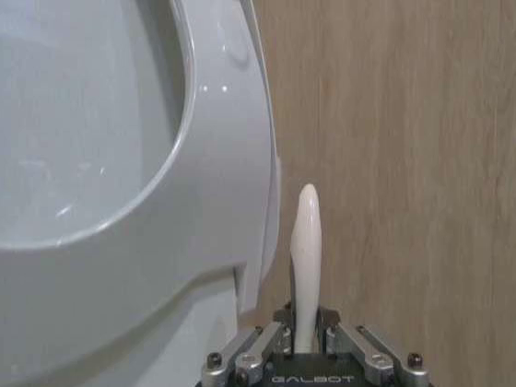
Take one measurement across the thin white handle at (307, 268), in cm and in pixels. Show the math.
Physical size: about 1.9 cm
Opposite edges: (292, 268), (320, 268)
Size in pixels = 320 - 292 = 28 px
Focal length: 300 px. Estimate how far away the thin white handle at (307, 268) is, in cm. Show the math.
Depth = focal length * physical size / size in pixels = 300 * 1.9 / 28 = 20.4 cm
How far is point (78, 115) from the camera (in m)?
0.228
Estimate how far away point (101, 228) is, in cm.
18.3
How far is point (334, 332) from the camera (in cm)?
18.0
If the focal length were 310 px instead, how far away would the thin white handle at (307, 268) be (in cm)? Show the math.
Depth = focal length * physical size / size in pixels = 310 * 1.9 / 28 = 21.0 cm
